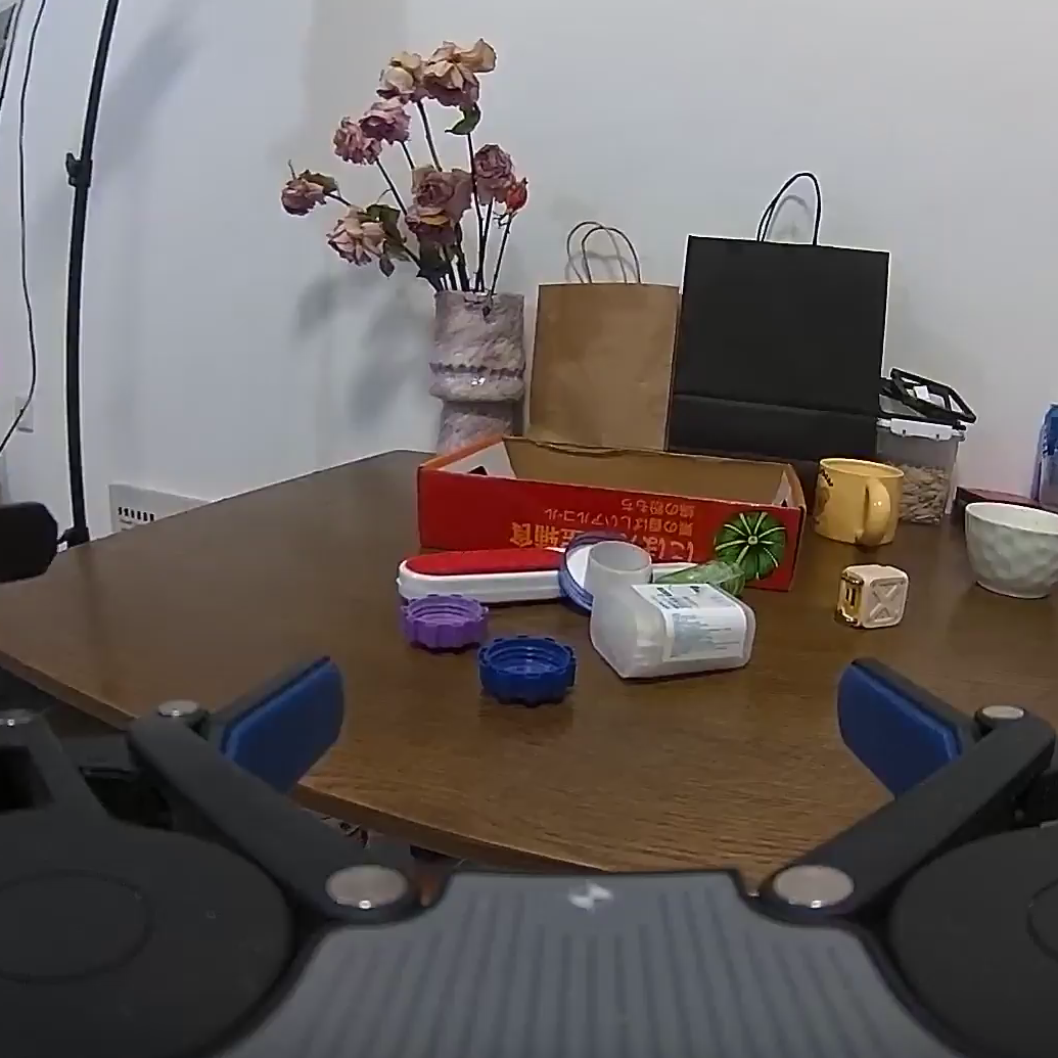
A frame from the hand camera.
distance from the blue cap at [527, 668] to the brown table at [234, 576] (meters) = 0.287
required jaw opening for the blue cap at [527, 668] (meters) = 0.053
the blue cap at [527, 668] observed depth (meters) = 0.407
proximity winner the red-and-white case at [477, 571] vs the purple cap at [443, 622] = purple cap
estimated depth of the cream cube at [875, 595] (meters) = 0.529
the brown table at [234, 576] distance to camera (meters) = 0.550
